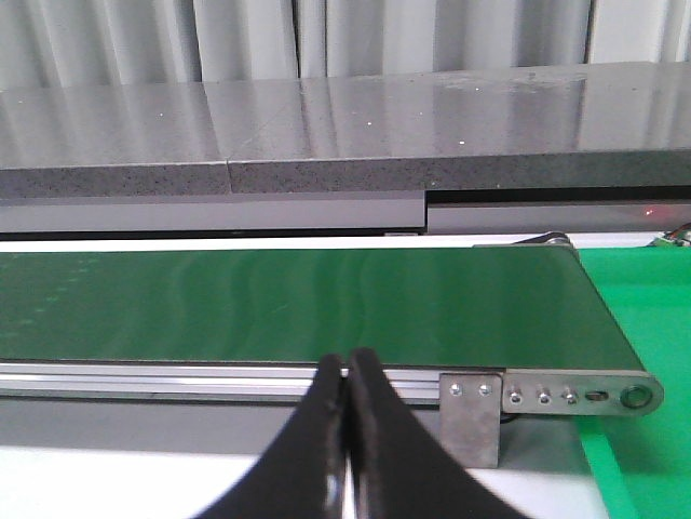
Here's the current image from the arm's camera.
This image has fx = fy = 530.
From where this photo was taken, how far away is the point at (612,48) in cm? Round it. 110 cm
From where this photo was taken, how far away is the point at (141,289) in cm? Round it. 41 cm
From where this photo was taken, how far away is the point at (567,333) in cm? Round it. 32 cm
